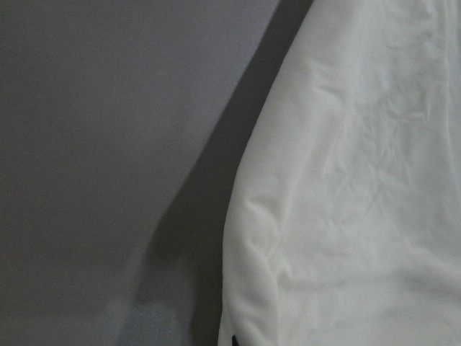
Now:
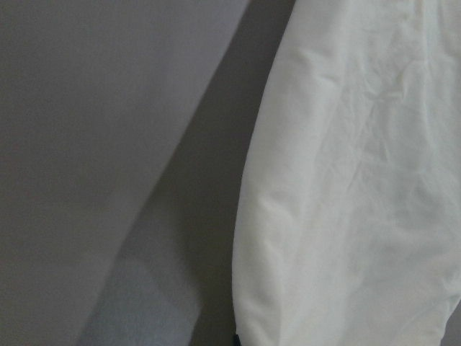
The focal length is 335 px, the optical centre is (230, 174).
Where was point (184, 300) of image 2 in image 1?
out of view
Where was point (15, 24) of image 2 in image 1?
out of view
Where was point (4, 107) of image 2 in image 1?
out of view
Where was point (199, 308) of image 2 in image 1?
out of view
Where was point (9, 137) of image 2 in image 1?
out of view
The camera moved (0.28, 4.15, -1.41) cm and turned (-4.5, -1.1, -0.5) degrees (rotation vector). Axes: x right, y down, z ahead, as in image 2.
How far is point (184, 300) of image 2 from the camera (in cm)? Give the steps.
Match in image 1: out of view, so can't triangulate
Estimated depth ≈ 18.7 cm
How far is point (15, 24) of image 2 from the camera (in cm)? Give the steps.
Match in image 1: out of view, so can't triangulate
Estimated depth ≈ 13.7 cm
